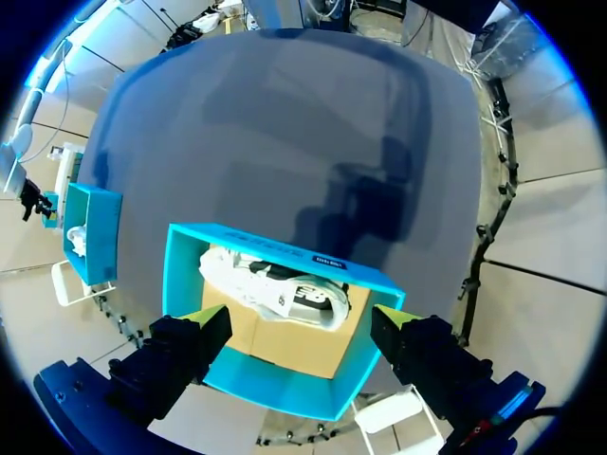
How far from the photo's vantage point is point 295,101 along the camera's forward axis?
386 mm

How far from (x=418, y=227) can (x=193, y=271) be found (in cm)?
47.5

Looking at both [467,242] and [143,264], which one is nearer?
[467,242]

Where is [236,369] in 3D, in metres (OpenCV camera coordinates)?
(-0.143, 0.303, 0.350)

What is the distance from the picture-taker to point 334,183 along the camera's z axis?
383 mm

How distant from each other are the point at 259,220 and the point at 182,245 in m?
0.162

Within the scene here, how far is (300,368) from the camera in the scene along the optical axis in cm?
39.7

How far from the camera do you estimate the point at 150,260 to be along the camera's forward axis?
0.443 meters

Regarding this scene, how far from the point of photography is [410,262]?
370 millimetres

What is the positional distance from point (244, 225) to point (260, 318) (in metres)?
0.204

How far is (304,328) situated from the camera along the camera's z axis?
394 millimetres

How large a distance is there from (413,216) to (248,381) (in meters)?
0.489

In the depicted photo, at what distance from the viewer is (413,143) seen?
36.1 cm

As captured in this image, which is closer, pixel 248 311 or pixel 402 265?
pixel 402 265

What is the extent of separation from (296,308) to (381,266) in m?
0.187

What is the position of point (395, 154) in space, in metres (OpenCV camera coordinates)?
(0.199, -0.164, 0.367)

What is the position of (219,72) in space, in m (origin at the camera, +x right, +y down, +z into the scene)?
(-0.237, -0.461, 0.405)

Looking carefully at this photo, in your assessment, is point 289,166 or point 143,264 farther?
point 143,264

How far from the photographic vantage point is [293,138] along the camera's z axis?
1.278 feet

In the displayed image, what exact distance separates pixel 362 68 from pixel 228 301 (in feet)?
2.150

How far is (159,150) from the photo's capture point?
0.432m
